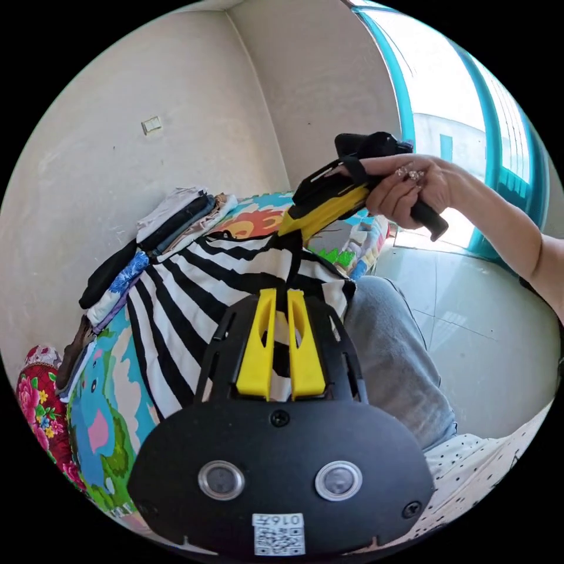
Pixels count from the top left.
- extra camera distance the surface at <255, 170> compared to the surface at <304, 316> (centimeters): 127
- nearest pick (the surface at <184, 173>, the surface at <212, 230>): surface at <212, 230>
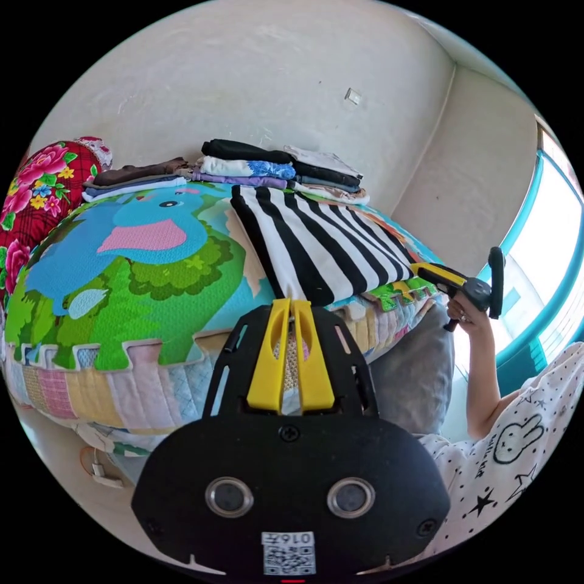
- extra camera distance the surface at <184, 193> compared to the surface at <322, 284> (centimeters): 19
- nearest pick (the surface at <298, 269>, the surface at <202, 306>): surface at <202, 306>
